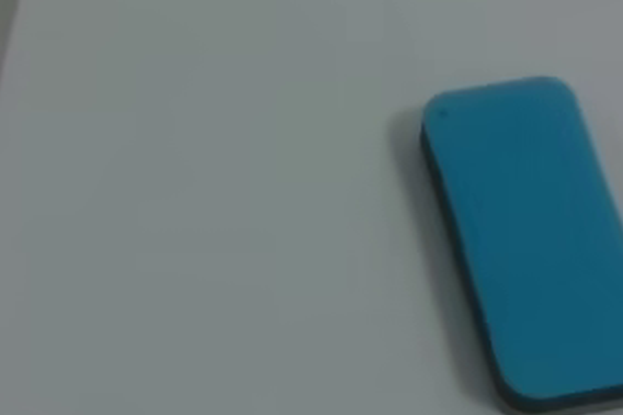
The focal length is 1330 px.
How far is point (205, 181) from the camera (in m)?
0.430
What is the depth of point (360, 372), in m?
0.395
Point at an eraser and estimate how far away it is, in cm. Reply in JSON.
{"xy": [540, 242], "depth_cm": 39.6}
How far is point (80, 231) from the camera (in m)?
0.423
